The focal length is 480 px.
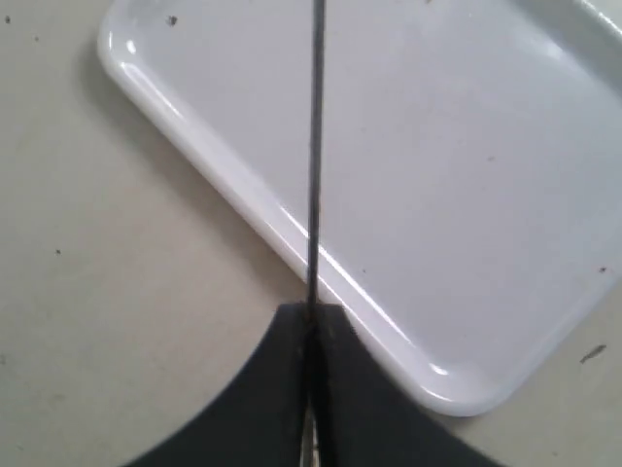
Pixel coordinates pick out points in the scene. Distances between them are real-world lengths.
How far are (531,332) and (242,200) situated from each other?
0.468ft

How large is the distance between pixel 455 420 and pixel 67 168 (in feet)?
0.694

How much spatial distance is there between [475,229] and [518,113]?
0.062m

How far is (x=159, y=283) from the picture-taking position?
0.220 m

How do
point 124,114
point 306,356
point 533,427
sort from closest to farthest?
point 306,356
point 533,427
point 124,114

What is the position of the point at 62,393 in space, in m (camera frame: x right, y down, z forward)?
(-0.107, 0.079, 0.210)

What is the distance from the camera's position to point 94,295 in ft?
0.717

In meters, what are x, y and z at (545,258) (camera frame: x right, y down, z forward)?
(0.109, 0.021, 0.222)

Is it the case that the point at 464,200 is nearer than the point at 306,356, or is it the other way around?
the point at 306,356

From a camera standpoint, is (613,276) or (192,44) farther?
(192,44)

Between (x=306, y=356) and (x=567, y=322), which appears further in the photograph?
(x=567, y=322)

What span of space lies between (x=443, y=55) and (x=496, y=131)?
0.046m

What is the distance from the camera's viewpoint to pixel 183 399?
21.0cm

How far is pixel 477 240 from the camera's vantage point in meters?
0.224

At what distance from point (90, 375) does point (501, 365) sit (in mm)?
180

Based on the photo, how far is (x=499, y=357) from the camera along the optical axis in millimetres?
213

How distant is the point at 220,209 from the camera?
0.227 meters

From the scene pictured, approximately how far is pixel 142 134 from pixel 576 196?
0.210 m

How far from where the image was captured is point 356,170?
9.04 inches

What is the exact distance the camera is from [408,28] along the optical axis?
244 mm

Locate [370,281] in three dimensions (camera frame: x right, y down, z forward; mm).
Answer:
(28, 32, 219)

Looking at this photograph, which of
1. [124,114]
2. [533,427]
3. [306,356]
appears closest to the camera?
[306,356]

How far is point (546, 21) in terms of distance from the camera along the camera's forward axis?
0.245 metres
